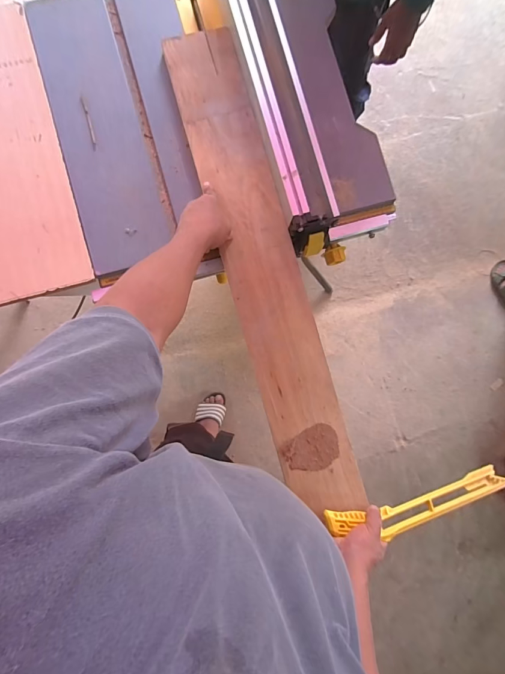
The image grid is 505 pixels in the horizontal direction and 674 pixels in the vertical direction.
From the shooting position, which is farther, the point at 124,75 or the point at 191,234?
the point at 124,75

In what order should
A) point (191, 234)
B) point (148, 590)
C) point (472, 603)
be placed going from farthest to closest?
1. point (472, 603)
2. point (191, 234)
3. point (148, 590)

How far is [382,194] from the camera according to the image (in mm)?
673

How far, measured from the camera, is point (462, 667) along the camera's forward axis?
47.97 inches

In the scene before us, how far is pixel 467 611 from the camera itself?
1.246 metres

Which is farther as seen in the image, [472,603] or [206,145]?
[472,603]

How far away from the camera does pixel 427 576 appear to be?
4.094ft

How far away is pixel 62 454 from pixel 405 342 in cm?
145.1

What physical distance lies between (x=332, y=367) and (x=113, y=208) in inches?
41.59

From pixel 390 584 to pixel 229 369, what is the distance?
0.996 metres

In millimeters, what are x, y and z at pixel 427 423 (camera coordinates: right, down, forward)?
(680, 335, 1339)

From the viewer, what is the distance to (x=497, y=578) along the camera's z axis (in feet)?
4.127

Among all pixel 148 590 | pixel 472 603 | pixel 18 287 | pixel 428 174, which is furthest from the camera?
pixel 428 174

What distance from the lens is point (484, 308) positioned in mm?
1446

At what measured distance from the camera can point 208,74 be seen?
2.077 ft

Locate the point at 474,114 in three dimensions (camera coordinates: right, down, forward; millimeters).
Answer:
(960, -960, 1490)

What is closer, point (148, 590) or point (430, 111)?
point (148, 590)

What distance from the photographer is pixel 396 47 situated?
0.825 metres

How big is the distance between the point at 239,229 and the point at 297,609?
55.0 cm

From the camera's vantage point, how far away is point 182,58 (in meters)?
0.629

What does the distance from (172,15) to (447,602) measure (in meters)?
1.884

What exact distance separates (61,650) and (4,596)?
0.101ft

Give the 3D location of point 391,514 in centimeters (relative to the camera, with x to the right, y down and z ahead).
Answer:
(24.4, 31.1, 60.4)
